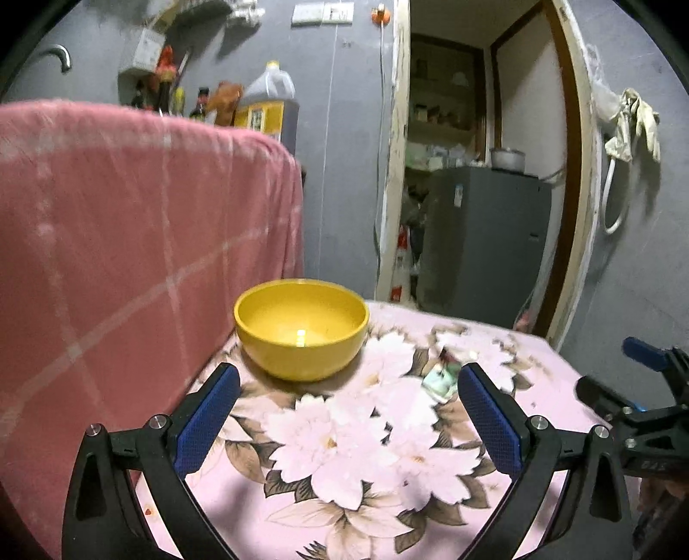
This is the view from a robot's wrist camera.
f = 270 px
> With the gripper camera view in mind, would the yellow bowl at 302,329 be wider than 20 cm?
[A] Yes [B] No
[B]
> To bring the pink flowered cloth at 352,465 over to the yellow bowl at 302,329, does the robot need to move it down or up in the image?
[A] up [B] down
[A]
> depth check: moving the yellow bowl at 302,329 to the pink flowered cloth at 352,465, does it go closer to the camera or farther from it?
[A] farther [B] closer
[B]
